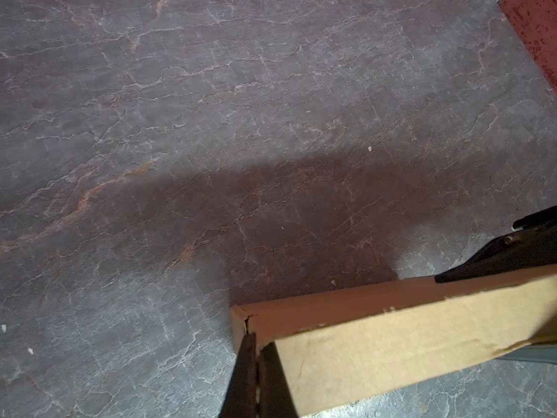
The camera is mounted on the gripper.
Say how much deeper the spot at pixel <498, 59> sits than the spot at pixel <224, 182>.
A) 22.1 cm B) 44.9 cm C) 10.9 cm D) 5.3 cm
A

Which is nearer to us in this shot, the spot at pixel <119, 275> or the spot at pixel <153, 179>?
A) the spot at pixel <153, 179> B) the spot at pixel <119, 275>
B

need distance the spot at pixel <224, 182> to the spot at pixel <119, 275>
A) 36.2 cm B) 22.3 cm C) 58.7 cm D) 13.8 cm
D

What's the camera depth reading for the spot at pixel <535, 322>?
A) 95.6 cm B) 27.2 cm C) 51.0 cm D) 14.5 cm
D

